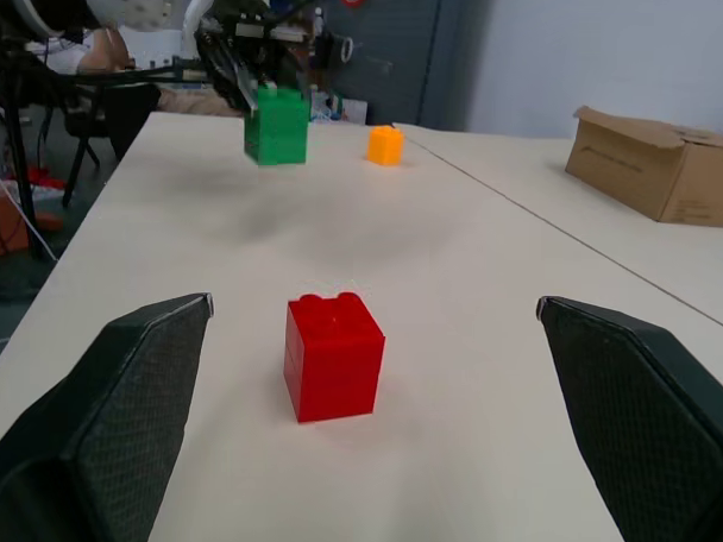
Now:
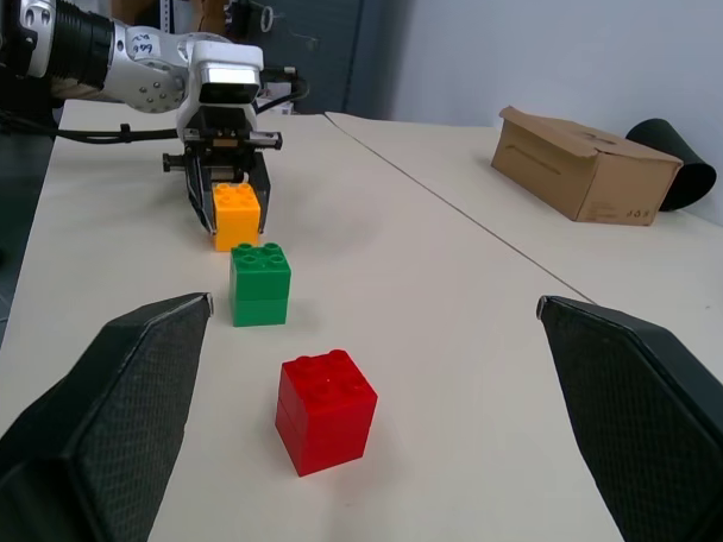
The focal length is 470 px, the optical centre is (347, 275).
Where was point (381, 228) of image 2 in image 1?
[432, 217]
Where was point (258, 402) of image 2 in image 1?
[271, 353]
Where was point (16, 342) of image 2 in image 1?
[55, 286]
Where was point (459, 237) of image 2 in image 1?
[518, 228]
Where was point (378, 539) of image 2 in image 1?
[373, 489]
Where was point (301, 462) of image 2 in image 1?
[300, 406]
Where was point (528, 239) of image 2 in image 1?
[599, 234]
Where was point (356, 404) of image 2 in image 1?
[359, 342]
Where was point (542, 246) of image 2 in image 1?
[615, 240]
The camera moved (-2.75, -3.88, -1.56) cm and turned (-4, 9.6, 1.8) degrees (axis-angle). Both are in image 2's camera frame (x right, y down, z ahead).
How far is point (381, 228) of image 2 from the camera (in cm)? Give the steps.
Same point in image 1: (432, 217)
Lens distortion: small
Corrected for the turn = (432, 217) rotated by (4, -9.6, -1.8) degrees = (350, 183)
Shift in y = 183 - 228 = -45 px
Pixels from centre = 183 - 275 = -92 px
Depth = (focal length · move down - pixels from centre · move ahead) / shift = (470 · (-3.88) - (-92) · (-1.56)) / (-45) = (-1823.6 - 143.52) / (-45) = -1967.12 / (-45) = 43.7 cm
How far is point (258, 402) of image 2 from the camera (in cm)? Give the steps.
Same point in image 1: (271, 353)
Lens distortion: small
Corrected for the turn = (271, 353) rotated by (4, -9.6, -1.8) degrees = (190, 326)
Shift in y = 326 - 402 = -76 px
Pixels from centre = 326 - 275 = 51 px
Depth = (focal length · move down - pixels from centre · move ahead) / shift = (470 · (-3.88) - 51 · (-1.56)) / (-76) = (-1823.6 - (-79.56)) / (-76) = -1744.04 / (-76) = 22.9 cm
